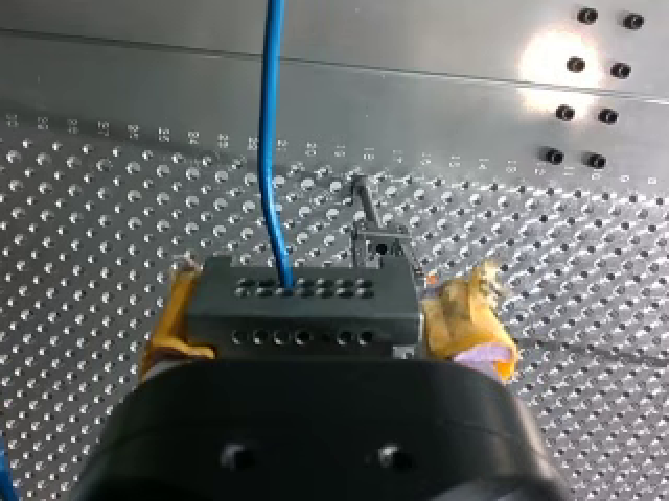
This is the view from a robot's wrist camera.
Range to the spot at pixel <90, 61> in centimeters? 41.0cm.
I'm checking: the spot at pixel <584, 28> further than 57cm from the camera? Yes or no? No.
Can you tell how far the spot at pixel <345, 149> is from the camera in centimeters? 45.9cm.
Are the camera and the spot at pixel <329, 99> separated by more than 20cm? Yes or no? Yes.
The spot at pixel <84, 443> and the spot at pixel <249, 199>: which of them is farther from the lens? The spot at pixel <84, 443>.
